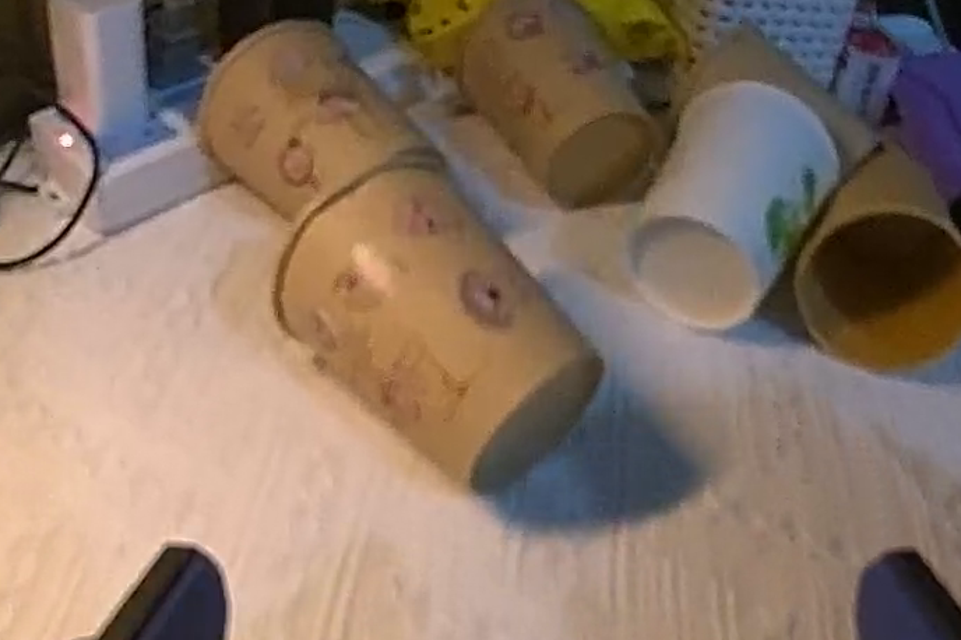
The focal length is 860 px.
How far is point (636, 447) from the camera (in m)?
0.275
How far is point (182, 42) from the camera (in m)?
0.339
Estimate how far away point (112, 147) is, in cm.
30.7
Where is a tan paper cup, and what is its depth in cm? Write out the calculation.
Location: (397, 288)
Endpoints: (324, 205), (542, 456)
Apparent size = √((542 − 324)² + (456 − 205)²) = 332 px
Actual size ≈ 9.5 cm
Distance from the camera = focal length × actual size ÷ apparent size = 860 × 9.5 ÷ 332 = 24.6 cm
